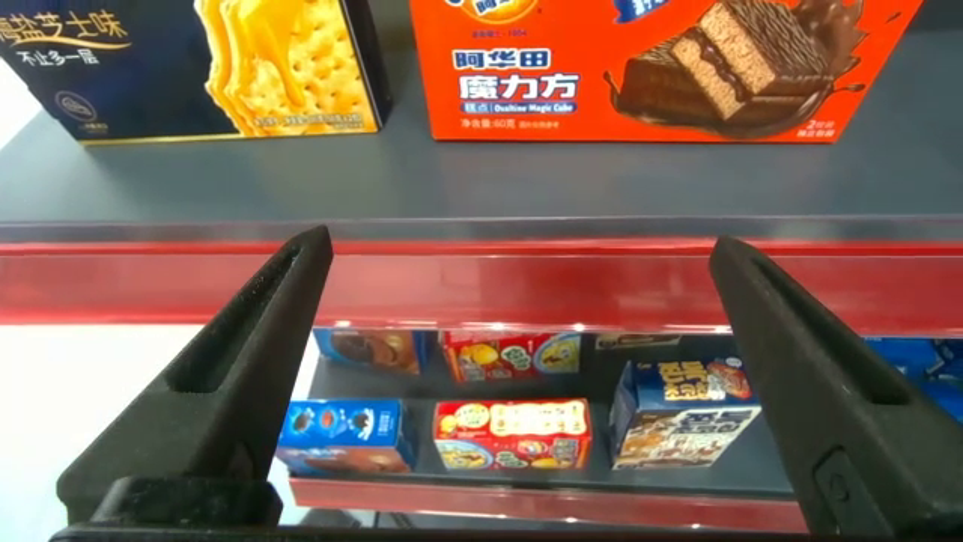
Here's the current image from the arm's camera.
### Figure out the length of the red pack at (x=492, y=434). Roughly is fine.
Approx. 15 centimeters.

